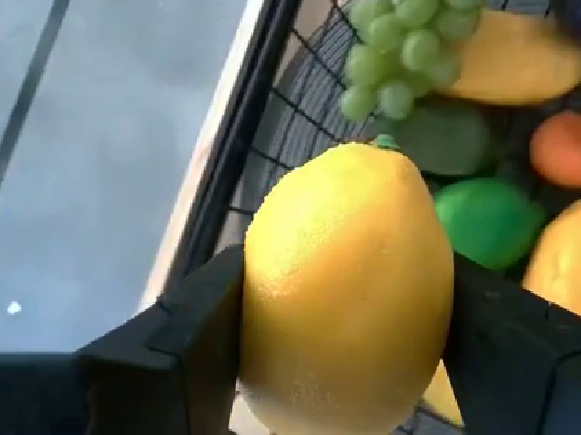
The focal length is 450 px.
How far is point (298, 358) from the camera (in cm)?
8.3
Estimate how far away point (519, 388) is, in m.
0.069
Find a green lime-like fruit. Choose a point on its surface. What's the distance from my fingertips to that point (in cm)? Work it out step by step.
Where the fingertips would meet: at (346, 268), depth ≈ 11.0 cm
Green lime-like fruit: at (490, 218), depth ≈ 22.7 cm
Forward = object depth - fingertip depth = 22.7 - 11.0 = 11.7 cm
Right of the fingertips ≈ 8.4 cm
Down from the fingertips ≈ -0.5 cm
Total distance = √(forward² + right² + down²) = √(11.7² + 8.4² + (-0.5)²) = 14.4 cm
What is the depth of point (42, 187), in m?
1.491
